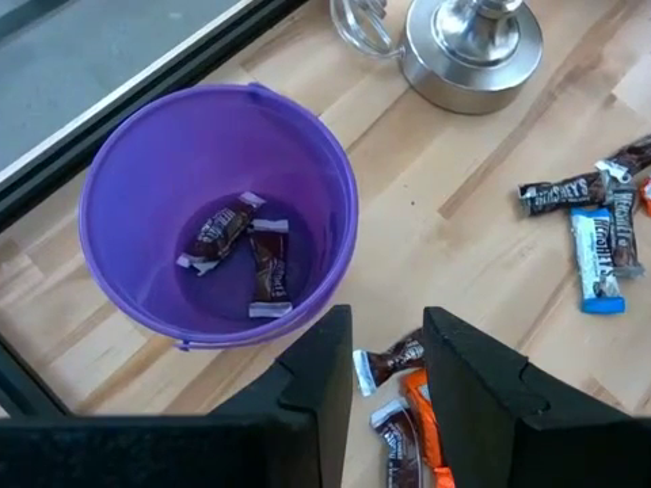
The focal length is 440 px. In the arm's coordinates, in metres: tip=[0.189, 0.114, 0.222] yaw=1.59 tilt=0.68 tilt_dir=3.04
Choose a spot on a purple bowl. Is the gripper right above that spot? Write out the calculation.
Purple bowl: at (149, 176)
Going straight down, the gripper lands at: (334, 373)
Gap right in the picture ≈ -0.122 m
Gap up in the picture ≈ 0.114 m
Picture right, in the arm's axes = (cos(yaw), sin(yaw)) = (cos(1.59), sin(1.59)) = (-0.019, 1.000)
Picture up, in the arm's axes = (-sin(yaw), cos(yaw)) = (-1.000, -0.019)
Move = gap right × picture right + gap up × picture up = -0.122 × (-0.019, 1.000) + 0.114 × (-1.000, -0.019) = (-0.112, -0.124) m
Goal = tip + move = (0.189, 0.114) + (-0.112, -0.124) = (0.077, -0.010) m
Length of the move = √((-0.112)² + (-0.124)²) = 0.167 m
Lined up (within 0.02 m)? 0.167 ≥ 0.02, so no
